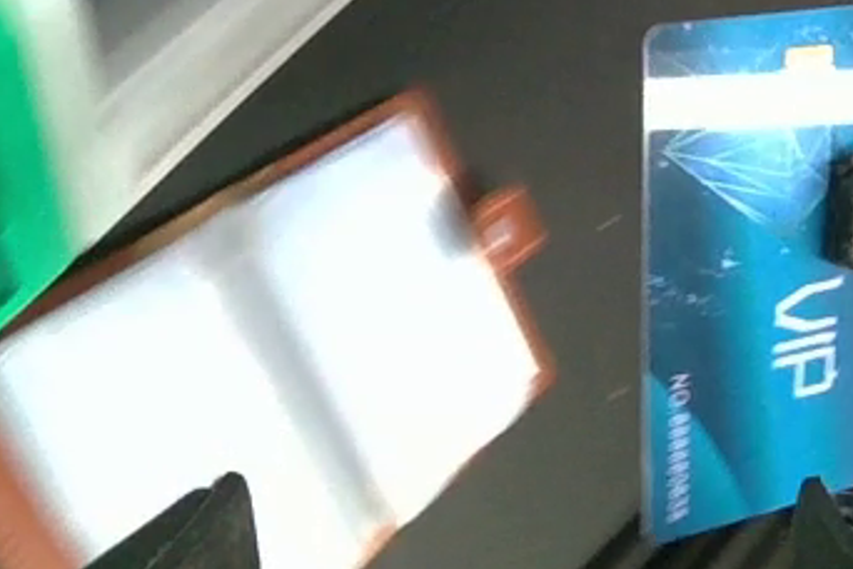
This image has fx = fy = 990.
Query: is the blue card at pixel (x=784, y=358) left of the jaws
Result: No
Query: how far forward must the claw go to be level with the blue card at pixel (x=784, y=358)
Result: 57 mm
